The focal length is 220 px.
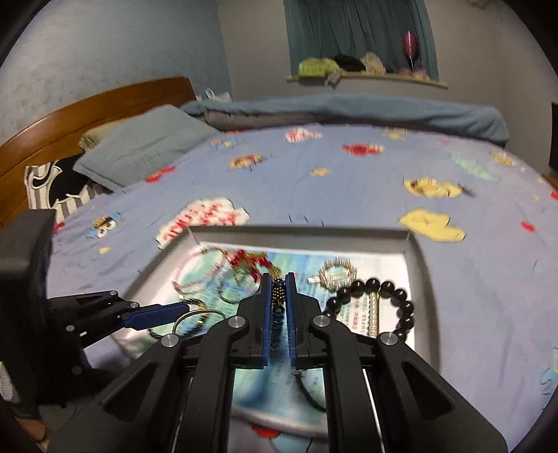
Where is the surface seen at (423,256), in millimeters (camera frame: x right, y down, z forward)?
(134, 26, 161)

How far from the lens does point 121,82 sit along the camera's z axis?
0.891 metres

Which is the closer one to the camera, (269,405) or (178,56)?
(269,405)

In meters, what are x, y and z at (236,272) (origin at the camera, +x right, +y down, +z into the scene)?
(-0.046, 0.052, 0.245)

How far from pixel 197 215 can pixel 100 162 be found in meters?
0.657

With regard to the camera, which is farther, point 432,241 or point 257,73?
point 257,73

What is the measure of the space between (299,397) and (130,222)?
0.471m

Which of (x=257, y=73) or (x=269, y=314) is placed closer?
(x=269, y=314)

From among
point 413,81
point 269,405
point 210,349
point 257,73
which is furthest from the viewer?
point 257,73

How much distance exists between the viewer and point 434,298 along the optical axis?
0.125m

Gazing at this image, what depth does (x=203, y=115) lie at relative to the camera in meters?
1.119

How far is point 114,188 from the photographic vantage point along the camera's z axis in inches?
23.62

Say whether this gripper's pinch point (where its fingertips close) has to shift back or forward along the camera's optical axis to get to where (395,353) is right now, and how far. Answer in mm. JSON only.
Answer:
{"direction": "back", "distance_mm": 71}

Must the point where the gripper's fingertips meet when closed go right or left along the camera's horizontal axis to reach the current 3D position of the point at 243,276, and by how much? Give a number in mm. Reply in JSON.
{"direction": "left", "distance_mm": 38}

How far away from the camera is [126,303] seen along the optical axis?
0.136 meters

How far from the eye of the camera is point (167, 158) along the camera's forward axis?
29.77 inches

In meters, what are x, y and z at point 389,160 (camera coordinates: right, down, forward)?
(0.286, -0.172, 0.469)

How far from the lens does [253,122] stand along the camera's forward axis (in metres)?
1.006

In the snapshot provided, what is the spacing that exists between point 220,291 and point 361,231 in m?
0.167

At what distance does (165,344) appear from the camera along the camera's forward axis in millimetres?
64

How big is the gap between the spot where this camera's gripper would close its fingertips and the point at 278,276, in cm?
9.9

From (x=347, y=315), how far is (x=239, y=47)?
2.567 meters

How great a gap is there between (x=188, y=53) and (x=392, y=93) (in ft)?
6.327

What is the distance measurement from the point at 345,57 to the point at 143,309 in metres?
2.483

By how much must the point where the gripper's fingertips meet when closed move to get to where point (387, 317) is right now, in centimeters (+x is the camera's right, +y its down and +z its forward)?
(9.6, 4.1, 2.8)

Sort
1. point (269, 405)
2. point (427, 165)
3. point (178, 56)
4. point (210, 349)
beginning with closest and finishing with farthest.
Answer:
1. point (210, 349)
2. point (269, 405)
3. point (427, 165)
4. point (178, 56)

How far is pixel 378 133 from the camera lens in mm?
701
